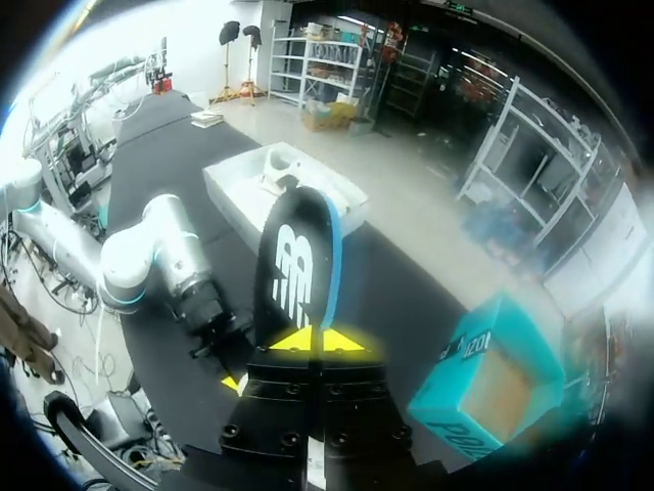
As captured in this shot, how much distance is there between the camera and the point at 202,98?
311.3 cm

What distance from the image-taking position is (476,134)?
9.377 feet

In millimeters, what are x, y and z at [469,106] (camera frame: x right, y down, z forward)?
(2856, -2694, 2714)

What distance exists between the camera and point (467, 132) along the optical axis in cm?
304.6

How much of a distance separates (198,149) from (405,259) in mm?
929

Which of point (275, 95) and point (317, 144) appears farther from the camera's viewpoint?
point (275, 95)

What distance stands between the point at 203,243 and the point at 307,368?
0.51 meters

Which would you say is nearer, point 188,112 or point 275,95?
point 188,112

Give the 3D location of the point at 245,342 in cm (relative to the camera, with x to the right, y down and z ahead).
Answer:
(-14.2, 18.0, 36.8)

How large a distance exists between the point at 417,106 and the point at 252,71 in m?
3.68

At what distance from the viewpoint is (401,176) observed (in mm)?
2346

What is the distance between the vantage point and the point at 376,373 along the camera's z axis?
76mm

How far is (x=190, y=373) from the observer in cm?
30.4

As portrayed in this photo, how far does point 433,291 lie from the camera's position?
0.49 m

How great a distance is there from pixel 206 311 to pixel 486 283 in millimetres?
2126

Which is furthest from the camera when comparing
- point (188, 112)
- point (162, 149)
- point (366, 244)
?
point (188, 112)

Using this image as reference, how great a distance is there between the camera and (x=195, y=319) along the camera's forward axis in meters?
0.25

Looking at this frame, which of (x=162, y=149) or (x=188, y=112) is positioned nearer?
(x=162, y=149)

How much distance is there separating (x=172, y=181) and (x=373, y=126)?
3354 mm

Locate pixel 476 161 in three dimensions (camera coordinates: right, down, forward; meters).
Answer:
(1.895, -1.050, 1.951)

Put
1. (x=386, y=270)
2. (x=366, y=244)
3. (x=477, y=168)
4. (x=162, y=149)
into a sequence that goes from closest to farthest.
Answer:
1. (x=386, y=270)
2. (x=366, y=244)
3. (x=162, y=149)
4. (x=477, y=168)

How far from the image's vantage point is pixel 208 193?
1.901 feet

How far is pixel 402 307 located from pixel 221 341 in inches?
15.10
